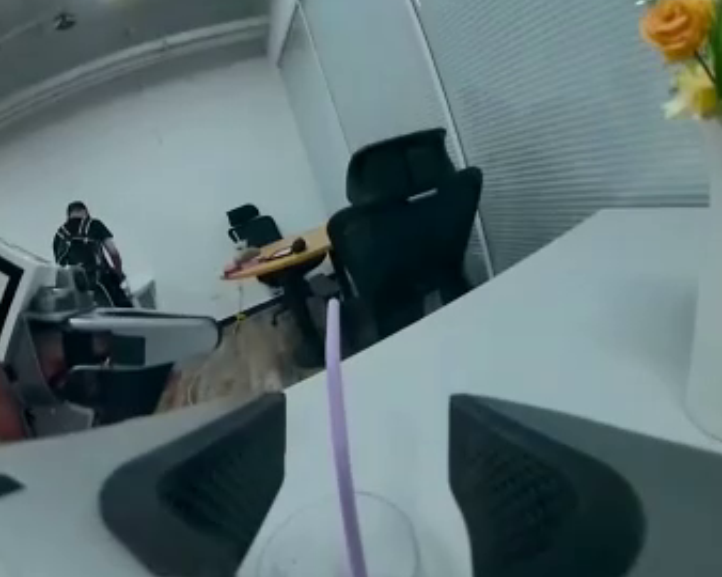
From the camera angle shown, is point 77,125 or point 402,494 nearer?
point 402,494

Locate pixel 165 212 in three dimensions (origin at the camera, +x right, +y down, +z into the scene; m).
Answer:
(-1.965, -0.709, 2.867)

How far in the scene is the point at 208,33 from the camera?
2182 mm

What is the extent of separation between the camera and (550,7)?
55.9cm

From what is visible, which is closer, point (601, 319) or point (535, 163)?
point (601, 319)

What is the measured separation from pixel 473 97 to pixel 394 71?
1.659 feet

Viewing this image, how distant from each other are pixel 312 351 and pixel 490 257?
1.396 m

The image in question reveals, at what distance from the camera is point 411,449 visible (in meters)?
0.312

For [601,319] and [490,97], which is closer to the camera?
[601,319]

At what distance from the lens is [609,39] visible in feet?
1.602

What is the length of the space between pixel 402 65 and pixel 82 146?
3323 millimetres

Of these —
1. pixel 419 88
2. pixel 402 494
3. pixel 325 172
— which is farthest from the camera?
pixel 325 172

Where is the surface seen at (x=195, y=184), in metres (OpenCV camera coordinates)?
(-1.670, -0.999, 2.894)

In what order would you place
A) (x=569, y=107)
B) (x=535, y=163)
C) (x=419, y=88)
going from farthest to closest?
(x=419, y=88) → (x=535, y=163) → (x=569, y=107)

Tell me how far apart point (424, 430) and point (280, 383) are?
71.90 inches

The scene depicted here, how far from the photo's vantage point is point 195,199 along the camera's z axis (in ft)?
9.601

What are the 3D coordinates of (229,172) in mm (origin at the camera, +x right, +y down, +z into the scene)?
(-1337, -1147, 2962)

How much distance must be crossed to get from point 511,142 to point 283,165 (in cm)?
266.6

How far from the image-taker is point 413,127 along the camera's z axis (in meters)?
1.330

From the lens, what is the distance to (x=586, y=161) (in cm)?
71.9

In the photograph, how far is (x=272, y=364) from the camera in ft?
7.497

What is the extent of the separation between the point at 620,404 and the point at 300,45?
277.3 centimetres

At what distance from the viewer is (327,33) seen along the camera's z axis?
160.4 cm
